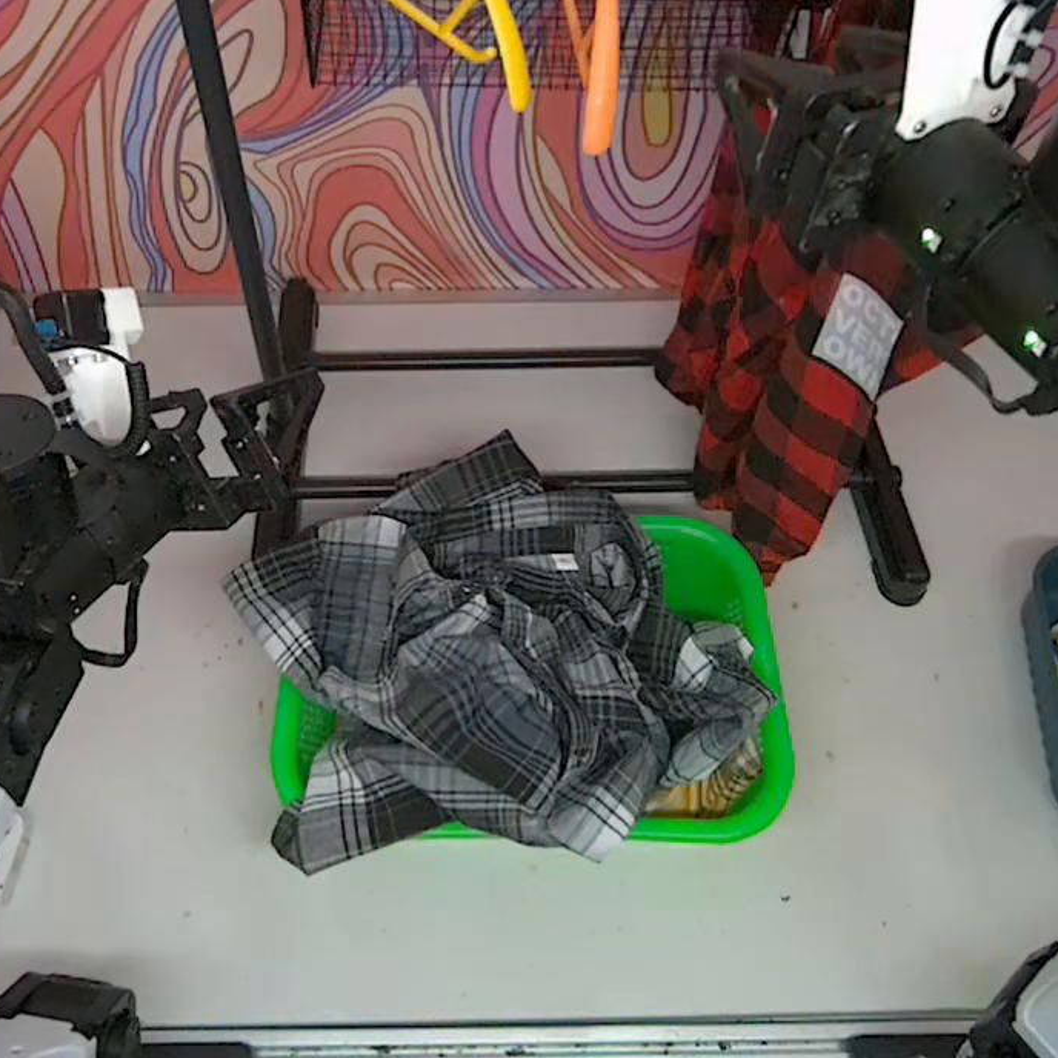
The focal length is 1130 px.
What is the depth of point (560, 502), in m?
0.89
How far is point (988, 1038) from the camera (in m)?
0.67
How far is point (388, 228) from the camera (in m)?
1.21
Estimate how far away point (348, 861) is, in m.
0.74
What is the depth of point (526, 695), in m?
0.76
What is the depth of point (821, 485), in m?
0.79
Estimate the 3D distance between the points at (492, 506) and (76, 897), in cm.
42.4
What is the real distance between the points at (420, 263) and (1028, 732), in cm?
73.6
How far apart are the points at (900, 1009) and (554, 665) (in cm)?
34.3
